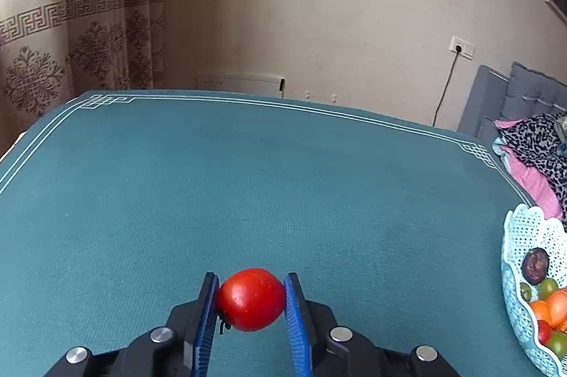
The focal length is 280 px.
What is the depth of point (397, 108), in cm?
132.4
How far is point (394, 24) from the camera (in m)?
1.019
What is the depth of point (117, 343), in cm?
14.4
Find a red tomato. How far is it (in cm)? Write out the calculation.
Location: (253, 296)
Edges: (228, 322), (274, 276)
Span in pixels = sqrt((274 - 228)**2 + (322 - 276)**2) = 65 px
Actual span ~ 2.7 cm
Distance from the camera = focal length * actual span / span in pixels = 280 * 2.7 / 65 = 11.6 cm
